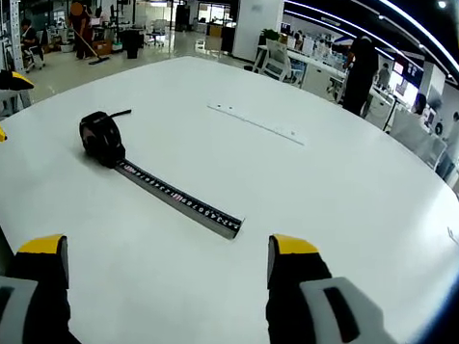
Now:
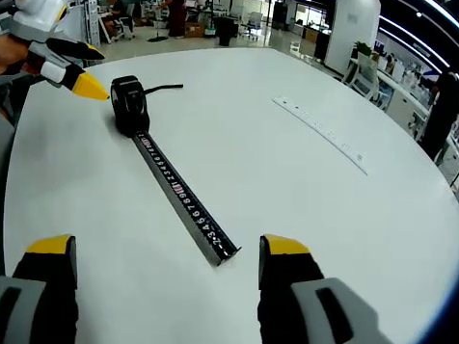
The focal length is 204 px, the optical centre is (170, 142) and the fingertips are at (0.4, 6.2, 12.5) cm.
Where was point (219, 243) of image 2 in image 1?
[228, 222]
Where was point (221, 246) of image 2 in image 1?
[230, 223]
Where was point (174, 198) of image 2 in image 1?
[178, 205]
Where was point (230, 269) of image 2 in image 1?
[241, 237]
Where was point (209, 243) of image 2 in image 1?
[221, 224]
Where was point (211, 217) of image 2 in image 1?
[214, 208]
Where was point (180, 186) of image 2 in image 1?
[178, 194]
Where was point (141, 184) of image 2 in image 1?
[144, 204]
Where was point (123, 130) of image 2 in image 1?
[105, 163]
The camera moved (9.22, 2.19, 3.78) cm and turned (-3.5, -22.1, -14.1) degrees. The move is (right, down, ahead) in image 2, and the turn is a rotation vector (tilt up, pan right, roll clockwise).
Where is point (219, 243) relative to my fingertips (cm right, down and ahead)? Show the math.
In image 1: (228, 222)
Lens distortion: large, but it has little effect on this depth
With the camera's turn undone = (228, 222) rotated by (3.5, 22.1, 14.1) degrees = (299, 246)
Parallax in x = 299 − 219 = 80 px
Pixels from centre = 299 − 170 = 129 px
Depth = (focal length × move right − pixels from centre × move ahead) ÷ parallax = (204 × 9.22 − 129 × 3.78) ÷ 80 = (1880.88 − 487.62) ÷ 80 = 1393.26 ÷ 80 = 17.4 cm
Right of the camera ≈ 4.7 cm
Down from the camera ≈ 9.7 cm
Offset = (right, down, depth) − fingertips = (4.7, 9.7, 17.4) − (0.4, 6.2, 12.5) = (4.3, 3.5, 4.9) cm
Between the fingers? no
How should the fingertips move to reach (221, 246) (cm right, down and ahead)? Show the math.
In image 1: (230, 223)
Lens distortion: large, but it has little effect on this depth
With the camera's turn undone = (230, 223) rotated by (3.5, 22.1, 14.1) degrees = (301, 248)
Parallax in x = 301 − 221 = 80 px
Pixels from centre = 301 − 170 = 131 px
Depth = (focal length × move right − pixels from centre × move ahead) ÷ parallax = (204 × 9.22 − 131 × 3.78) ÷ 80 = (1880.88 − 495.18) ÷ 80 = 1385.7 ÷ 80 = 17.3 cm
Right of the camera ≈ 4.8 cm
Down from the camera ≈ 10.0 cm
Offset = (right, down, depth) − fingertips = (4.8, 10.0, 17.3) − (0.4, 6.2, 12.5) = (4.4, 3.8, 4.8) cm
Between the fingers? no
